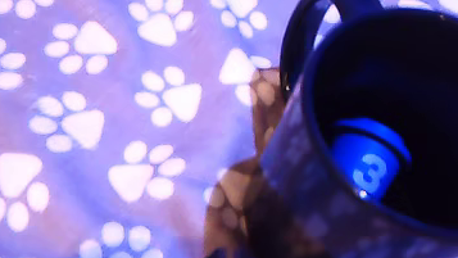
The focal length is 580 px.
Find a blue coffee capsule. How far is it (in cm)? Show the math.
Position in the image: (371, 153)
Edges: (346, 120), (390, 181)
Size in pixels = sqrt((390 - 346)**2 + (181 - 120)**2) = 75 px
Real size ~ 3.0 cm
Depth = focal length * real size / size in pixels = 580 * 3.0 / 75 = 23.2 cm
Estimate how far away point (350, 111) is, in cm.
24.1
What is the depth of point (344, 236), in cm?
18.2
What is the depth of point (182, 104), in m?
0.272
